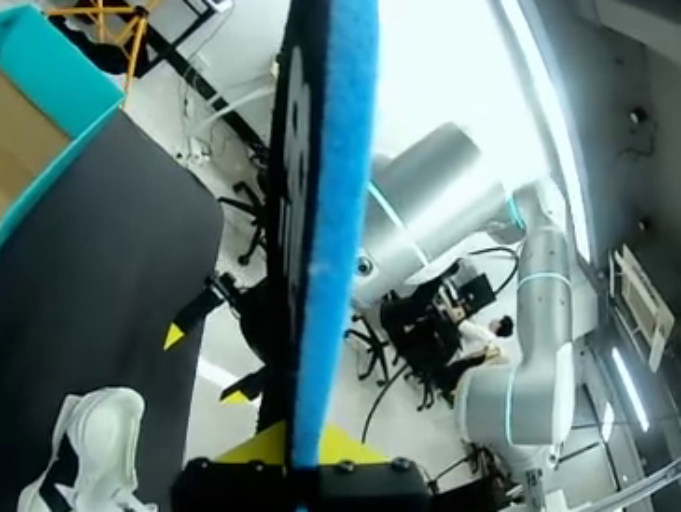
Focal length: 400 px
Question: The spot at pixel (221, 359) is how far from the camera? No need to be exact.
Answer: Around 180 centimeters

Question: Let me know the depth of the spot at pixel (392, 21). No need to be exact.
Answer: Around 270 centimeters

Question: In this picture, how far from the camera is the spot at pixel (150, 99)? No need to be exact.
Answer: Around 231 centimeters

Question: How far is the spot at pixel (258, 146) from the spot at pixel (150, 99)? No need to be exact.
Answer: Around 114 centimeters

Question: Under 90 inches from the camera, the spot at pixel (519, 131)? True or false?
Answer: False

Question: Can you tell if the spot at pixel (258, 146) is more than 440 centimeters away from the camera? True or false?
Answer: False

